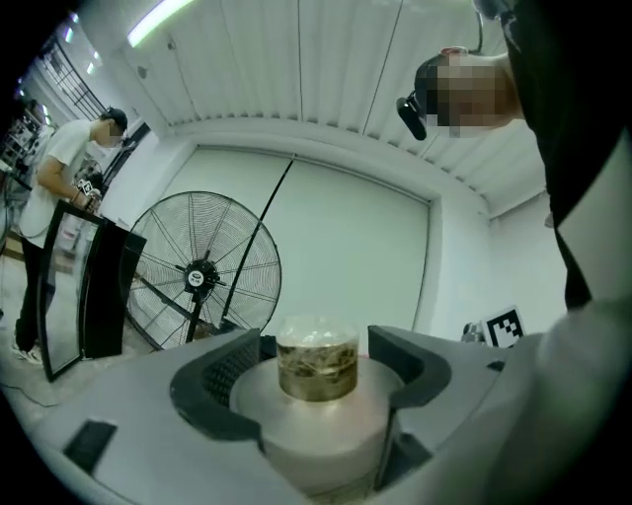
Q1. If I'm looking through this camera, how far away is point (390, 305) (metres)? No need to be exact.
A1. The camera is 1.4m from point (390, 305).

Q2. How far away does point (202, 143) sit from the point where this was shot (metres)? No need to be exact.
A2. Estimated at 1.9m.

Q3. What's the camera depth reading for point (342, 132) (metres)? No need to be exact.
A3. 1.6m.

Q4. Q: distance between point (202, 143) and point (223, 138) (metres)? No need to be exact.
A4. The distance is about 0.6m.

